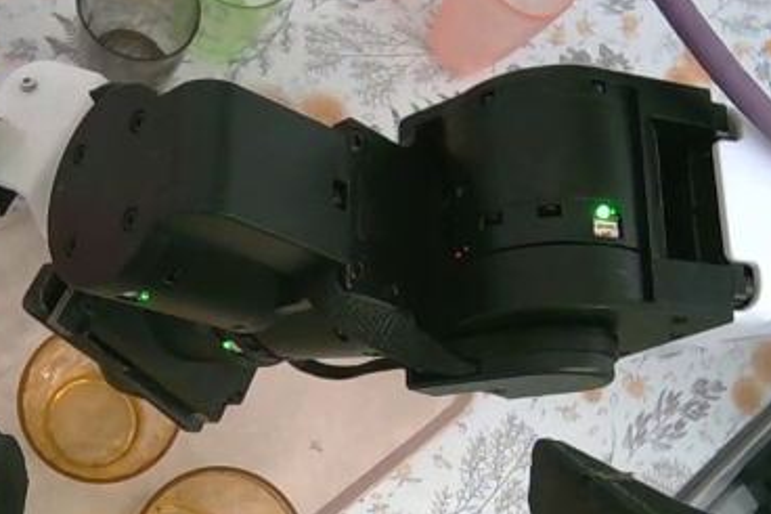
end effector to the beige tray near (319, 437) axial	9 in
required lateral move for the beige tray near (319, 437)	Right
